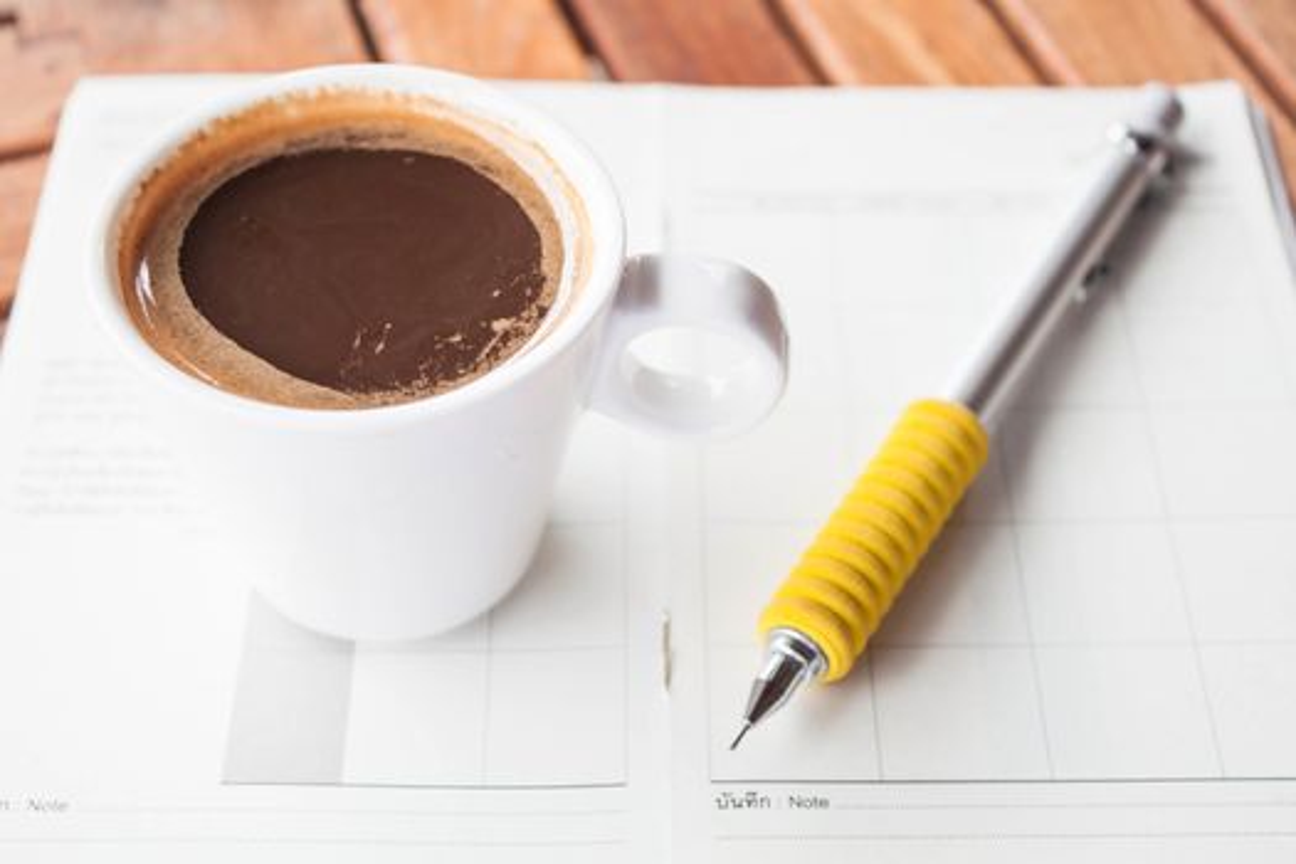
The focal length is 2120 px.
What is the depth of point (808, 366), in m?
0.32
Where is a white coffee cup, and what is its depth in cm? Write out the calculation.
Location: (465, 445)
Opposite edges: (213, 504), (746, 272)
Size in pixels = sqrt((746 - 213)**2 + (504 - 272)**2) = 581 px
True size ~ 7.2 cm
Distance from the camera = focal length * true size / size in pixels = 2120 * 7.2 / 581 = 26.3 cm
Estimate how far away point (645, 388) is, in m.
0.28
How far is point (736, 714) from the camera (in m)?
0.28
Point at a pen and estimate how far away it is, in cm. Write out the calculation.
Location: (941, 440)
Opposite edges: (729, 746), (1173, 95)
Size in pixels = sqrt((1173 - 729)**2 + (746 - 95)**2) = 788 px
True size ~ 10.9 cm
Distance from the camera = focal length * true size / size in pixels = 2120 * 10.9 / 788 = 29.3 cm
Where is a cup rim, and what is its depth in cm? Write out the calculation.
Location: (376, 80)
Opposite edges: (90, 272), (618, 213)
Size in pixels = sqrt((618 - 90)**2 + (272 - 213)**2) = 531 px
True size ~ 6.6 cm
Distance from the camera = focal length * true size / size in pixels = 2120 * 6.6 / 531 = 26.4 cm
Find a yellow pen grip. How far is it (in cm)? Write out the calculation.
Location: (880, 531)
Opposite edges: (810, 638), (966, 408)
Size in pixels = sqrt((966 - 810)**2 + (638 - 408)**2) = 278 px
True size ~ 3.8 cm
Distance from the camera = focal length * true size / size in pixels = 2120 * 3.8 / 278 = 29.0 cm
